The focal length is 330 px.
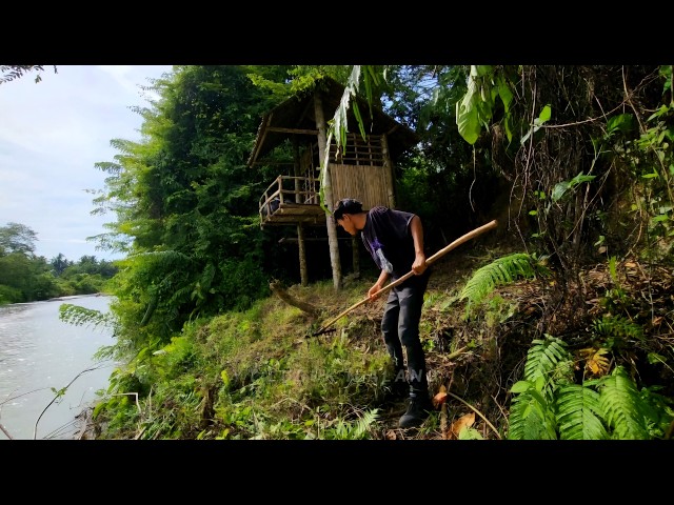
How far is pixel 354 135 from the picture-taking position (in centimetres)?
891

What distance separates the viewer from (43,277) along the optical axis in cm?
1212

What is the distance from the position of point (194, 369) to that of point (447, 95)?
22.4ft

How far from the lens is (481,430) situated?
8.25 ft

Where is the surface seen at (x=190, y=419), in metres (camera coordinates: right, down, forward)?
(-1.85, 2.10, 4.13)

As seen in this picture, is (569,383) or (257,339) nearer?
(569,383)

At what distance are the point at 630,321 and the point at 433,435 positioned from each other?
1.67m

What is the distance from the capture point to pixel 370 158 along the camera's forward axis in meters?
8.83

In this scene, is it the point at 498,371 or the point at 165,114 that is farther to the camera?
the point at 165,114

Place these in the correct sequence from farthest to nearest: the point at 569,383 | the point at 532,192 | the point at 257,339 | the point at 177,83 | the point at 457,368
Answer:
1. the point at 177,83
2. the point at 257,339
3. the point at 457,368
4. the point at 532,192
5. the point at 569,383

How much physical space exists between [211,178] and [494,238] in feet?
31.5

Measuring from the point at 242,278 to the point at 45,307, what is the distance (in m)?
7.58

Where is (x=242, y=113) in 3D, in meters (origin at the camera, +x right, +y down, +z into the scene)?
(-3.57, -5.28, 12.44)

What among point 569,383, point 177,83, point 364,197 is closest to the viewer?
point 569,383

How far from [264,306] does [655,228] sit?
27.0 ft

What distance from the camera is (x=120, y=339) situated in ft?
37.8

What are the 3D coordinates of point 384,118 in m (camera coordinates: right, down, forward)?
(1.28, -3.60, 8.80)

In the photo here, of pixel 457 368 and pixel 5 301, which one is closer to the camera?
pixel 457 368

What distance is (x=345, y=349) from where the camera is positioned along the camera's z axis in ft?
14.5

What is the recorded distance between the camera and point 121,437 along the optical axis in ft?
14.4

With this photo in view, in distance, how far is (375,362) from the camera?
12.2 feet

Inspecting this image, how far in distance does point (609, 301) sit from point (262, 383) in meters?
4.09

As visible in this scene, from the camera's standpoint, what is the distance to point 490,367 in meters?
2.79
